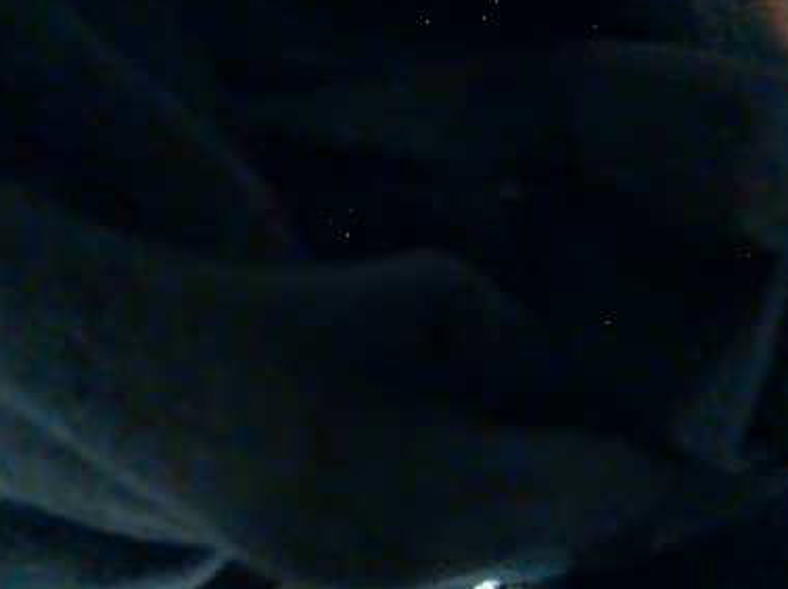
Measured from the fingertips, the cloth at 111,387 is 4.6 cm away.
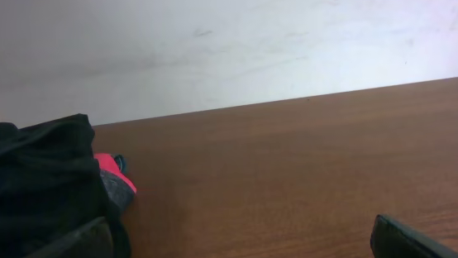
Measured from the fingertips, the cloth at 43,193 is 22.2 cm away.
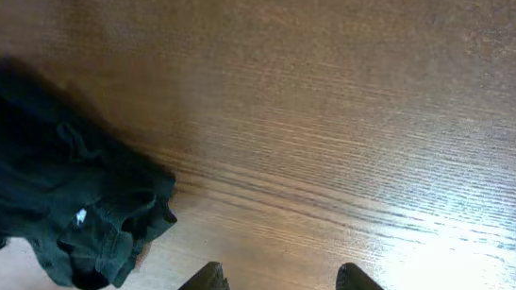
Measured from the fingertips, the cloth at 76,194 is 19.9 cm away.
